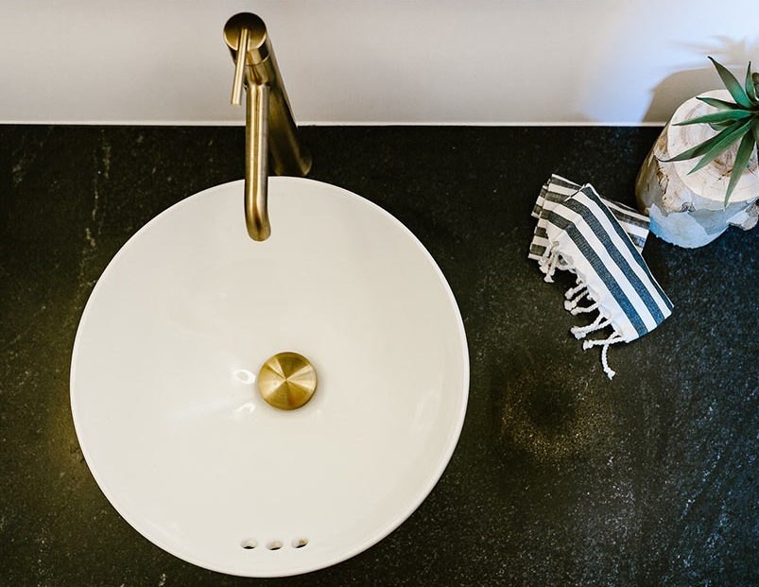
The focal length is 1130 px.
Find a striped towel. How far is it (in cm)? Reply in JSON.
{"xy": [598, 263], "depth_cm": 118.5}
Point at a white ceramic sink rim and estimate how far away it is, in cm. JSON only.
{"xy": [281, 231], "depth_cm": 112.7}
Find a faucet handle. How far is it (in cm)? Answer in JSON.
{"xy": [246, 48], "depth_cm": 98.9}
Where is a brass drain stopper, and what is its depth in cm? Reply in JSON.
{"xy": [287, 380], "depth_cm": 113.5}
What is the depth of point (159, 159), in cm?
128.2
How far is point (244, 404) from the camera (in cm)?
115.0
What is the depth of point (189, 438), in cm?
112.4
